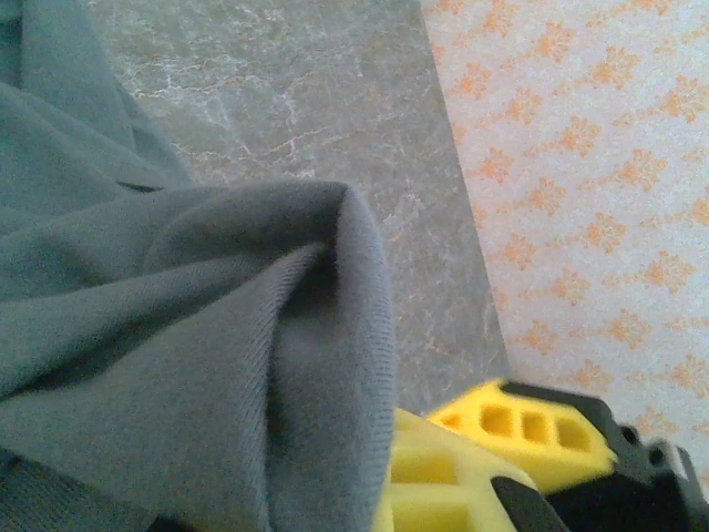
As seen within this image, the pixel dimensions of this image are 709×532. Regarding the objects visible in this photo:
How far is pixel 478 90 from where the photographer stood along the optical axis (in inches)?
27.45

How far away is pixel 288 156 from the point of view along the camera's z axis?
384 millimetres

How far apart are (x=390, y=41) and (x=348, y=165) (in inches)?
9.40

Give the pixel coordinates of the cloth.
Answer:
(166, 333)

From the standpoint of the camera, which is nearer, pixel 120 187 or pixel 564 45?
pixel 120 187

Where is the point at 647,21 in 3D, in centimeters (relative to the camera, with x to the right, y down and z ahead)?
(38.2, -31.4, 55.3)

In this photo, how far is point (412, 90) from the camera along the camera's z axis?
1.956 ft

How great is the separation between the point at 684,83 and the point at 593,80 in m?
0.103

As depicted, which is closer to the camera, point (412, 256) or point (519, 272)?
point (412, 256)

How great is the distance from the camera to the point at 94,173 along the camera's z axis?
21.3cm

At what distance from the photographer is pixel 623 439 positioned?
0.141 meters

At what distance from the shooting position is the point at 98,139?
0.771ft

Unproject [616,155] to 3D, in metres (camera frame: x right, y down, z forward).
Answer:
(0.368, -0.153, 0.594)

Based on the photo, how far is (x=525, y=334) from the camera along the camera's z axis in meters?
0.702

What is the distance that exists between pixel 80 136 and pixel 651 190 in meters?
0.648

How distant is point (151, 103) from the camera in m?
0.292

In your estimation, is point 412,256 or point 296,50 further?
point 412,256

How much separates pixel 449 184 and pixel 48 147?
0.512 metres
